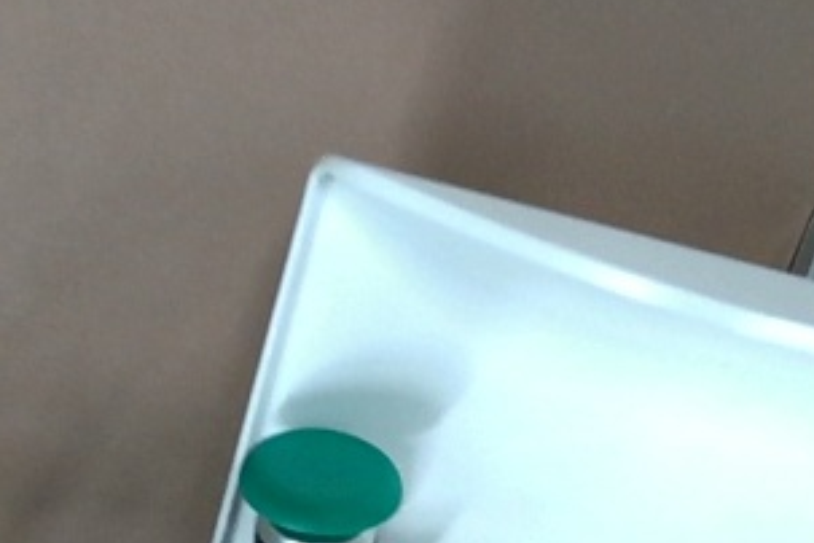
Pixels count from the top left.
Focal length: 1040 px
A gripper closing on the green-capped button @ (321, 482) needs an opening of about 3.7 centimeters.
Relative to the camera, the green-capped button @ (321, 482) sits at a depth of 23.8 centimeters.
